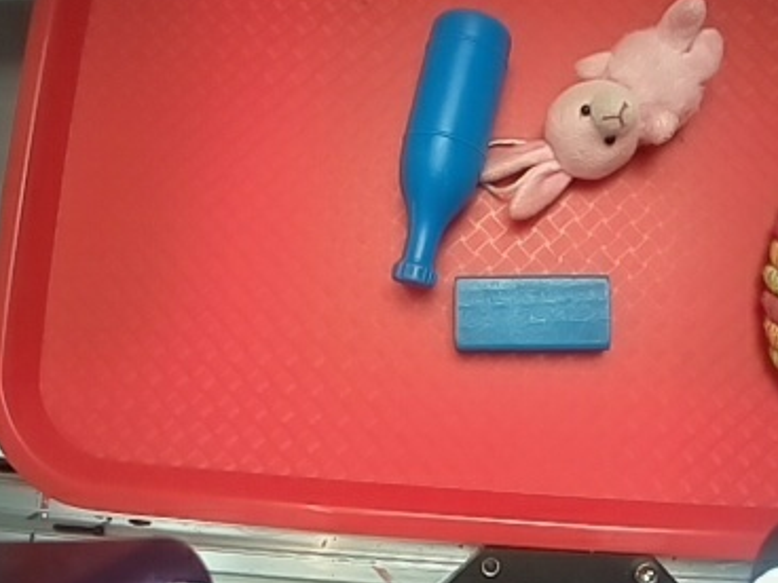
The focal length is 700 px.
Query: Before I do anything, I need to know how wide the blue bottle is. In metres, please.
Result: about 0.03 metres
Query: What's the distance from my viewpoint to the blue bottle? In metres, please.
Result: about 0.26 metres
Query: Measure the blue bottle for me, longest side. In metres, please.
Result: about 0.11 metres
